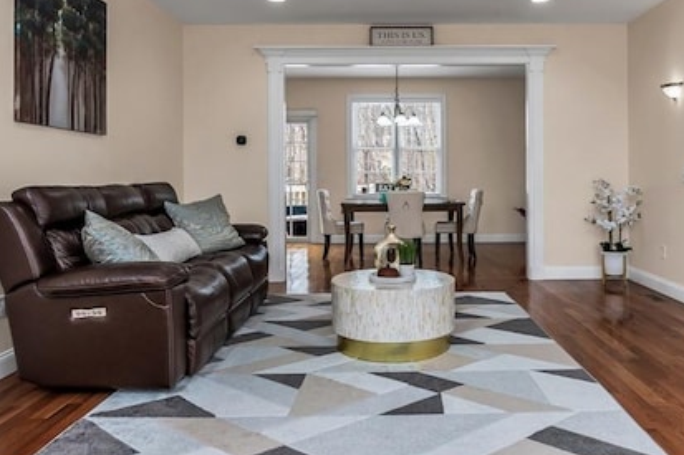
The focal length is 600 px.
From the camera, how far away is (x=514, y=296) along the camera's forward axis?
5125 millimetres

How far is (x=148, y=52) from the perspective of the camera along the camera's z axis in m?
5.32

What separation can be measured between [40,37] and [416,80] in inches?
252

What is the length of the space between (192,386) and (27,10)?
2297 millimetres

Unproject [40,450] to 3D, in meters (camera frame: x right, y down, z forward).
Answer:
(-1.13, 0.84, 2.49)

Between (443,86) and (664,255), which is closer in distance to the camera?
(664,255)

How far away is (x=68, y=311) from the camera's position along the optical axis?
299cm

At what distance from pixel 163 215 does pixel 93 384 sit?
71.3 inches

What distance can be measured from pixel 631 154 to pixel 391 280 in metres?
3.55

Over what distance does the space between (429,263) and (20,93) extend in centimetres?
481

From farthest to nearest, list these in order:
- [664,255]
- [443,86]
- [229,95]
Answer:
[443,86]
[229,95]
[664,255]

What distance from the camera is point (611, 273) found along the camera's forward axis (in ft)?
17.9

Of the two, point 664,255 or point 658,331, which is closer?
point 658,331

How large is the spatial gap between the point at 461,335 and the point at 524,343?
42cm

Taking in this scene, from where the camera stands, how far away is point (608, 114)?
5.77m

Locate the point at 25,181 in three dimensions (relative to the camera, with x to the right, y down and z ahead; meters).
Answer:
(-1.77, -0.27, 3.62)

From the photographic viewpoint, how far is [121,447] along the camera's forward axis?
2.47m

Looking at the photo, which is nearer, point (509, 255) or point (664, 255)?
point (664, 255)

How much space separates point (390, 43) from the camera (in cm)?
580

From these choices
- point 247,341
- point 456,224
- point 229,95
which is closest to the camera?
point 247,341

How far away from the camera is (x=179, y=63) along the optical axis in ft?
19.8

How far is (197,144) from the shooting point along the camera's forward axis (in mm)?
6180

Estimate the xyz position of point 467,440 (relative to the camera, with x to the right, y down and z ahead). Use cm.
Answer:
(49, 83, 236)
